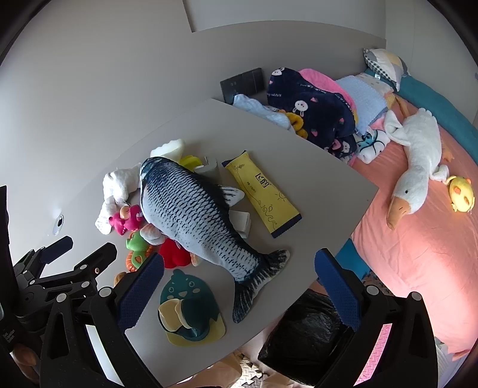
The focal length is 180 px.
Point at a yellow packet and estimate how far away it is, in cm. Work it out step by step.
Position in the image: (277, 213)
Endpoints: (249, 200), (273, 183)
Span in the image = √((273 − 249)² + (200 − 183)²) = 29 px
True span ≈ 4.1 cm
Distance = focal length × true span / span in the image = 180 × 4.1 / 29 = 25.4 cm
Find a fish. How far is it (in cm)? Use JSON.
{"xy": [183, 203], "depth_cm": 19.6}
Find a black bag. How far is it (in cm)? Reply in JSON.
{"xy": [311, 336], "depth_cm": 64.1}
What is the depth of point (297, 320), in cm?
70.1
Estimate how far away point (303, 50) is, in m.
0.561
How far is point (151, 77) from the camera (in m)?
0.341
